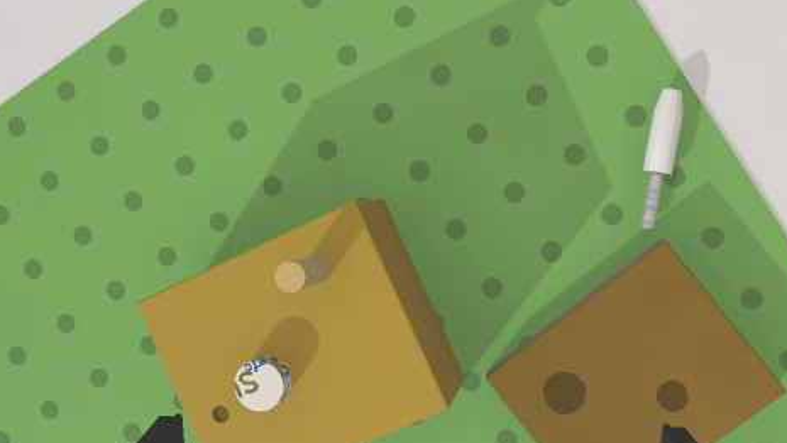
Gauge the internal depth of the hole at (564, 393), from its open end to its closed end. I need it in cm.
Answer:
0.7 centimeters.
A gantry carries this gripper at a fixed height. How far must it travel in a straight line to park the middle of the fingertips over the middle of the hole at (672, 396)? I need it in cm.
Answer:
6.2 centimeters.
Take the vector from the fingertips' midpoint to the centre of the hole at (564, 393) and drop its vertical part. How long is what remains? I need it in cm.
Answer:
3.0 centimeters.
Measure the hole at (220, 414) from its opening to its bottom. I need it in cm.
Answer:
0.3 centimeters.
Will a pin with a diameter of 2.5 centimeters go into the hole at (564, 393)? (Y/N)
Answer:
N.
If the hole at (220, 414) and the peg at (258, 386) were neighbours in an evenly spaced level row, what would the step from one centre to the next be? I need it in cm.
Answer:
1.8 centimeters.
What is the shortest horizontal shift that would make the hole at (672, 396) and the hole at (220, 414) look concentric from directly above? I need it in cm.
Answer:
13.4 centimeters.
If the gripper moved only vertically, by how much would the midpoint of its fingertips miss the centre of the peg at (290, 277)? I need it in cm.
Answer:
5.2 centimeters.
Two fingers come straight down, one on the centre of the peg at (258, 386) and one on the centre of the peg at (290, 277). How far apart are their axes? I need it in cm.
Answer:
3.7 centimeters.
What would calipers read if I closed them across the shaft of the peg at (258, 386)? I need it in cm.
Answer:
1.5 centimeters.
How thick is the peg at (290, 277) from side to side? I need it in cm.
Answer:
0.8 centimeters.
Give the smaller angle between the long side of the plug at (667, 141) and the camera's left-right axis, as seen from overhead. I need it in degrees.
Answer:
81°.
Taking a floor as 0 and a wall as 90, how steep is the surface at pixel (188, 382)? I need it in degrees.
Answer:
0°.
